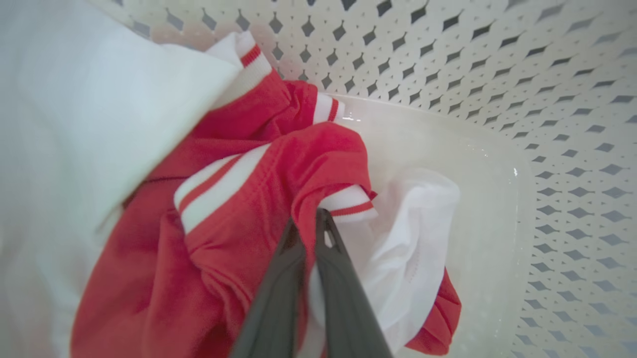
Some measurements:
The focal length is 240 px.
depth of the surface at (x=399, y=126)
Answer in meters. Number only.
0.156

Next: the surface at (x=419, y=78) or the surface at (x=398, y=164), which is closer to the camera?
surface at (x=419, y=78)

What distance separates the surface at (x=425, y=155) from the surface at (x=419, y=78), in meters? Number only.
0.051

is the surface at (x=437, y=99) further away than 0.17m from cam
no

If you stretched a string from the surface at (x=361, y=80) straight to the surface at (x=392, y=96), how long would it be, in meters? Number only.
0.022

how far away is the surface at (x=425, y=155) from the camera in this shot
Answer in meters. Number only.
0.154

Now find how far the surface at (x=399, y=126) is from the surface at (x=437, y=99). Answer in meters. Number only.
0.029

